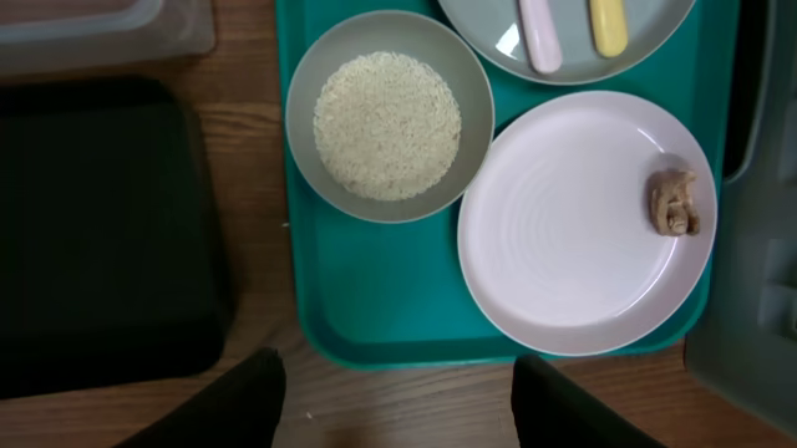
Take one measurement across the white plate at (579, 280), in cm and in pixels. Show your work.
True span ≈ 18.6 cm
Opposite edges: (524, 343), (653, 104)
Span in the image = √((653 - 524)² + (343 - 104)²) = 272 px
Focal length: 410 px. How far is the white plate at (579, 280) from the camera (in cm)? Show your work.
Distance = focal length × true span / span in the image = 410 × 18.6 / 272 = 28.0 cm
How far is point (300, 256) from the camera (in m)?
0.277
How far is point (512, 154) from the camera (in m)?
0.278
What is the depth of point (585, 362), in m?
0.322
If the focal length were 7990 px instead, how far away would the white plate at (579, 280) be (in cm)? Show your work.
Distance = focal length × true span / span in the image = 7990 × 18.6 / 272 = 546.4 cm
